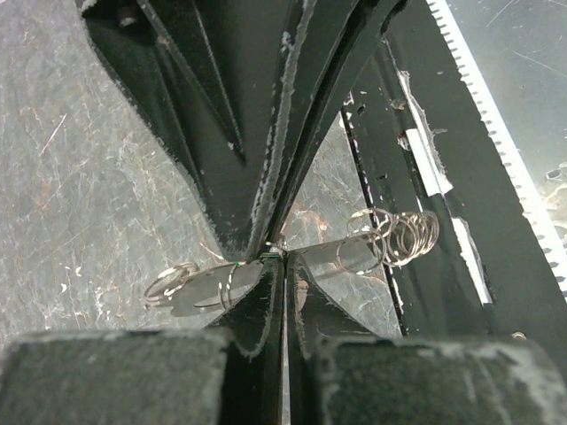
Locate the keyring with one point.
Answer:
(388, 239)

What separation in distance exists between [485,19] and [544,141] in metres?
0.142

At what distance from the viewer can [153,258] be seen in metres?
0.407

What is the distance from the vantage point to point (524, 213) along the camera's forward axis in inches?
11.57

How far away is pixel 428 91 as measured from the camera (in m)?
0.358

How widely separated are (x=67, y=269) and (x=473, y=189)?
436mm

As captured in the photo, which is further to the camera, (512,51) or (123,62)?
(512,51)

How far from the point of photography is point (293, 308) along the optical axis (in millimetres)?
94

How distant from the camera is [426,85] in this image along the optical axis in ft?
1.185

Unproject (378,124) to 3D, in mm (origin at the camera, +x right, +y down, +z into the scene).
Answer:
(92, -85, 368)

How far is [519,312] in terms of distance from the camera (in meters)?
0.272

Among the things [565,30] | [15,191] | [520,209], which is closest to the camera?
[520,209]

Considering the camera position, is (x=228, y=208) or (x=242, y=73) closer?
(x=242, y=73)

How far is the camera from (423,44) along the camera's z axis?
1.239ft

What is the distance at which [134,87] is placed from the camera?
0.328 ft

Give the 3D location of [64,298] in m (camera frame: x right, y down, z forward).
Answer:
(-0.245, 0.097, 0.430)

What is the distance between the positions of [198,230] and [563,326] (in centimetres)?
32.2

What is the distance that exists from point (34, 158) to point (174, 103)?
1.759 ft
